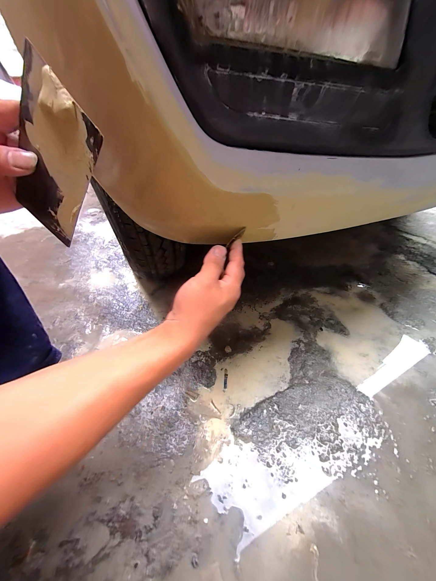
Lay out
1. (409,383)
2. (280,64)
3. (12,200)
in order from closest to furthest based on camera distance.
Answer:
(280,64) → (12,200) → (409,383)

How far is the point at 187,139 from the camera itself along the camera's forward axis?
0.642ft

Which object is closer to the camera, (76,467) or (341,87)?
(341,87)

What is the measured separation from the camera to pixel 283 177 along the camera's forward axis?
0.23m

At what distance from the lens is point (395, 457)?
0.37m

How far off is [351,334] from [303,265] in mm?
345

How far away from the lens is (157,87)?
0.17 m

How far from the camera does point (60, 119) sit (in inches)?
6.09

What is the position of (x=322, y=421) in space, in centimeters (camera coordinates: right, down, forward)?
(21.3, 26.7, 41.2)

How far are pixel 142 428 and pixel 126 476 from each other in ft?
0.24

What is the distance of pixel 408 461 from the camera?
368 millimetres

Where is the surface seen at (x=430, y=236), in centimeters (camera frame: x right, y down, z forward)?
(99.7, -25.2, 95.0)

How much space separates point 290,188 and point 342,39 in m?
0.12

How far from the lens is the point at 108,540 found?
0.32 meters

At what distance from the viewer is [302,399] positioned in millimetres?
442

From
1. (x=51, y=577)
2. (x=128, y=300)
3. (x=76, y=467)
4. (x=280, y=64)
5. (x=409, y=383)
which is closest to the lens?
(x=280, y=64)

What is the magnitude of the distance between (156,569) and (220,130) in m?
0.57

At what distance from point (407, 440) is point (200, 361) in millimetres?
443

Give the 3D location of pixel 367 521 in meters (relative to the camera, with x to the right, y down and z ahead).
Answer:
(0.232, 0.359, 0.314)

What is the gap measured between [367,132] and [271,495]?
0.54m

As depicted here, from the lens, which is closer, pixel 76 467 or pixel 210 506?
pixel 210 506

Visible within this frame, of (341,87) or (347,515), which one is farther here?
(347,515)

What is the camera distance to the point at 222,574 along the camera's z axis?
0.940 ft
